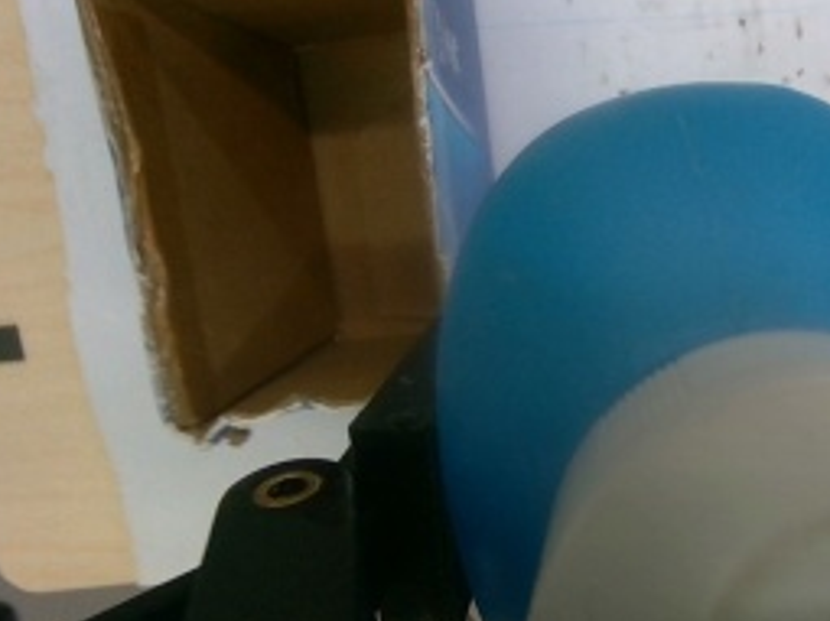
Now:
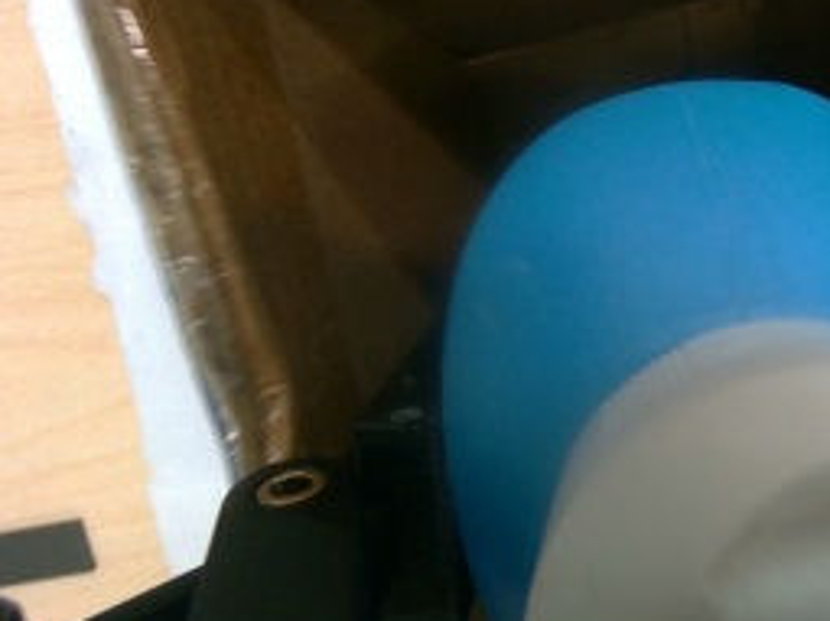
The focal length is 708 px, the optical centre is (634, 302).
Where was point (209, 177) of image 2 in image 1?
[120, 73]
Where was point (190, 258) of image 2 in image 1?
[110, 99]
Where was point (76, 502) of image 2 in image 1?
[13, 312]
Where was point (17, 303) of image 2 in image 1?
out of view
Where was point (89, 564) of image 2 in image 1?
[19, 356]
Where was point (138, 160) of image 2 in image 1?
[95, 64]
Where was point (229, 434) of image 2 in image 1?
[119, 165]
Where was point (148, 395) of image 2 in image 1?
[73, 243]
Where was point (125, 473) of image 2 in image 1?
[51, 295]
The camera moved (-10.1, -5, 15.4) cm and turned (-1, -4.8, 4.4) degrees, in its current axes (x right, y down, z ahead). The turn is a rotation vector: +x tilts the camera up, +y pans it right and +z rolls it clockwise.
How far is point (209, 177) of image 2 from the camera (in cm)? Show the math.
Same point in image 1: (120, 73)
Lens distortion: small
Corrected for the turn = (120, 73) rotated by (1, 4.8, -4.4) degrees = (188, 108)
Disparity in y = 108 − 177 = -69 px
Pixels from centre = 108 − 302 = -194 px
Depth = (focal length × move down − pixels from centre × move ahead) / disparity = (708 × (-5) − (-194) × 15.4) / (-69) = (-3540 − (-2987.6)) / (-69) = -552.4 / (-69) = 8.0 cm
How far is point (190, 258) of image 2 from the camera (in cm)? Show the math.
Same point in image 1: (110, 99)
Lens distortion: small
Corrected for the turn = (110, 99) rotated by (1, 4.8, -4.4) degrees = (181, 134)
Disparity in y = 134 − 258 = -124 px
Pixels from centre = 134 − 302 = -168 px
Depth = (focal length × move down − pixels from centre × move ahead) / disparity = (708 × (-5) − (-168) × 15.4) / (-124) = (-3540 − (-2587.2)) / (-124) = -952.8 / (-124) = 7.7 cm
